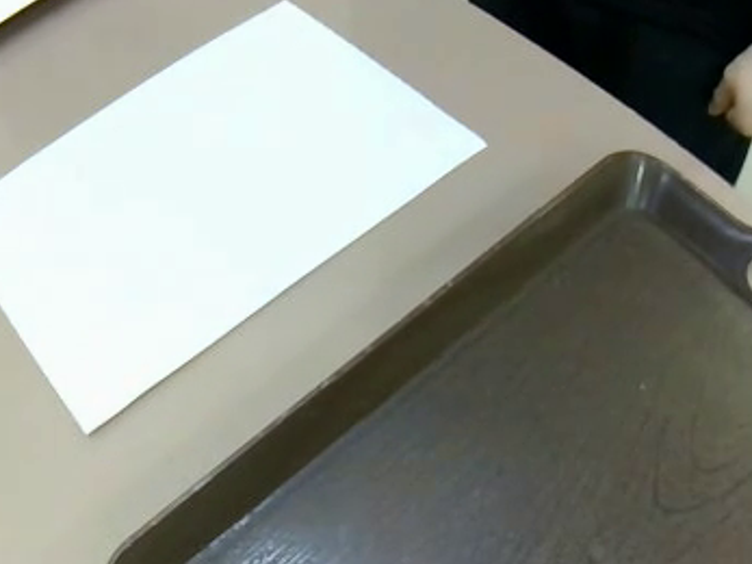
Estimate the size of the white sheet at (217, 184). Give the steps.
True size ≈ 29.8 cm
Edges: (15, 327), (382, 68)
Apparent size = √((382 - 15)² + (327 - 68)²) = 449 px
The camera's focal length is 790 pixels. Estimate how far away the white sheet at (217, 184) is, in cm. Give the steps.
Depth = focal length · true size / apparent size = 790 · 29.8 / 449 = 52.4 cm
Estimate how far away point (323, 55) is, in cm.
52.7
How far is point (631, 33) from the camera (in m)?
0.622
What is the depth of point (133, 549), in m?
0.382
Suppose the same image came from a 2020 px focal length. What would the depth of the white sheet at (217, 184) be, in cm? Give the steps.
Depth = focal length · true size / apparent size = 2020 · 29.8 / 449 = 134.1 cm
